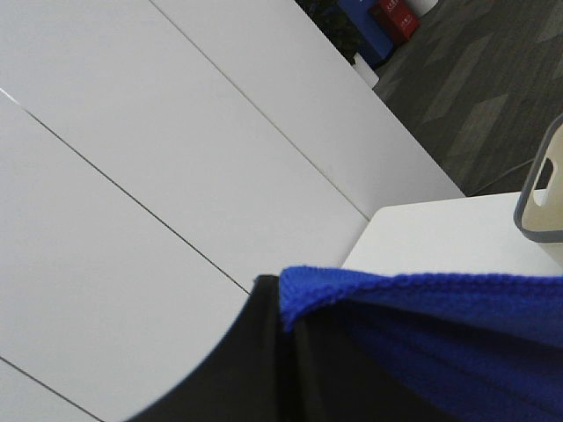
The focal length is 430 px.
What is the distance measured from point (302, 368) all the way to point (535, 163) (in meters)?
0.672

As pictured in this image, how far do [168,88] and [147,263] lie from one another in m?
0.431

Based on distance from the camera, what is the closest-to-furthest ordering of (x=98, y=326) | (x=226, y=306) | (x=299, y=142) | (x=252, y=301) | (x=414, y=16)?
(x=252, y=301) → (x=98, y=326) → (x=226, y=306) → (x=299, y=142) → (x=414, y=16)

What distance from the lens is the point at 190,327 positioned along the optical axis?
1.037 meters

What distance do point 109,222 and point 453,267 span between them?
754 mm

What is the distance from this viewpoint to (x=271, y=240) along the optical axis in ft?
3.818

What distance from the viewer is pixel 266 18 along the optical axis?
1253 mm

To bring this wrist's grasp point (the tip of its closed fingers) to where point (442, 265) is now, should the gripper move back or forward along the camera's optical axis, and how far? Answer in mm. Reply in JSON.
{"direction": "forward", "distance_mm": 823}

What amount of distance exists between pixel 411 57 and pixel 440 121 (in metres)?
1.694

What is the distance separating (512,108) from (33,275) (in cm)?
251.0

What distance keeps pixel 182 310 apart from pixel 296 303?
0.998m

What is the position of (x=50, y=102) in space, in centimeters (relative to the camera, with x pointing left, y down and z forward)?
(50.0, -19.5, 95.5)

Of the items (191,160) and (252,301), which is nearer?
(252,301)

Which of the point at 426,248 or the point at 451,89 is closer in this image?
the point at 426,248

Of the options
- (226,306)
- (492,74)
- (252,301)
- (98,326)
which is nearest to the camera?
(252,301)

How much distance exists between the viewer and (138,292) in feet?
3.254

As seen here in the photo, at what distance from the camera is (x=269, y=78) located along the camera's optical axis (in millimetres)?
1229

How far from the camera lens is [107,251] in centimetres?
97.1

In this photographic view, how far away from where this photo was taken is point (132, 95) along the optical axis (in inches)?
40.97

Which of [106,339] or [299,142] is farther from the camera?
[299,142]

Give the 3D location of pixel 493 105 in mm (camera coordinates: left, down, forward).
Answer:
(-1303, -529, 2667)

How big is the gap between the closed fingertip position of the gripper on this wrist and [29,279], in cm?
93.9

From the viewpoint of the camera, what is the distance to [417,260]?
1.017m

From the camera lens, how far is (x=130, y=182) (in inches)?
39.87

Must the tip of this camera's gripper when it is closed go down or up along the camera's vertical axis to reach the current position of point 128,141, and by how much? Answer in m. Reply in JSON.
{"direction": "up", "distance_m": 0.151}

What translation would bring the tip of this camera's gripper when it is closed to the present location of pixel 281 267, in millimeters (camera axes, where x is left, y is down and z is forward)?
(-3, 173, 1048)

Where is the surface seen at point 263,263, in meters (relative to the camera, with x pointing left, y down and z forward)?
(0.043, 0.189, 1.145)
